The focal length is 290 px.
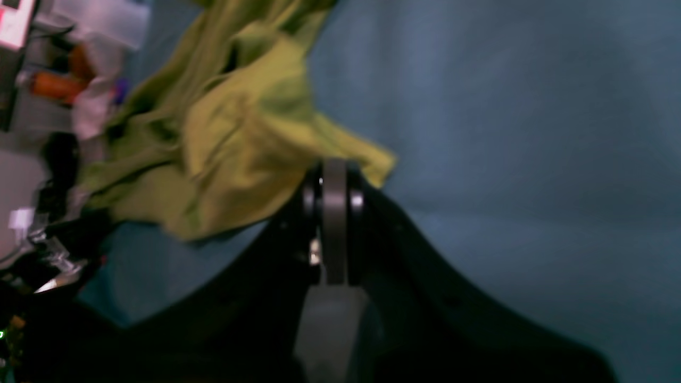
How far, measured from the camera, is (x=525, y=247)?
0.100 metres

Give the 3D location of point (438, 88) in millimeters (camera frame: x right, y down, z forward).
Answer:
(43, -45, 128)

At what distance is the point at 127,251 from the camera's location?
39.1 centimetres

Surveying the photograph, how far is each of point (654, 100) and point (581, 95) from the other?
18mm

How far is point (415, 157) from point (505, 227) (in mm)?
47

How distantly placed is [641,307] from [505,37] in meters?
0.100

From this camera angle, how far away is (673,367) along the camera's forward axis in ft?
0.246

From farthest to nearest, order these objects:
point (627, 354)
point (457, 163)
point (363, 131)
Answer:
1. point (363, 131)
2. point (457, 163)
3. point (627, 354)

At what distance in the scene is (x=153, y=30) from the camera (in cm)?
43.7

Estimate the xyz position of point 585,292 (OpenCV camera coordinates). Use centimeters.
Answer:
(7.5, 3.1, 8.9)

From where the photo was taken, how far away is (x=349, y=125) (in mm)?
159

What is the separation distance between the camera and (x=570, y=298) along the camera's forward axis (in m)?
0.091

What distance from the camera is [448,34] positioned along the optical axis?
0.129 metres

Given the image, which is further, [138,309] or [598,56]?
[138,309]

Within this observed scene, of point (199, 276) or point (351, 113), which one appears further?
point (199, 276)

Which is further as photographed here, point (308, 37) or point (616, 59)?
point (308, 37)

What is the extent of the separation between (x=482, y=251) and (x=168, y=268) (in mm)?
299

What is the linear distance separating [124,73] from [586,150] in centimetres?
66.1

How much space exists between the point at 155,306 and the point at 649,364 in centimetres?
37.0

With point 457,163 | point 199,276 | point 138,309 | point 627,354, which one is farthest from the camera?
point 138,309

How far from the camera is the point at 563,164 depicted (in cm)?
9.6

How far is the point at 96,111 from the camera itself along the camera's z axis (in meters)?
0.549

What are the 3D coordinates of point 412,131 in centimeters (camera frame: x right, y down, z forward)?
(3.2, -2.8, 13.4)
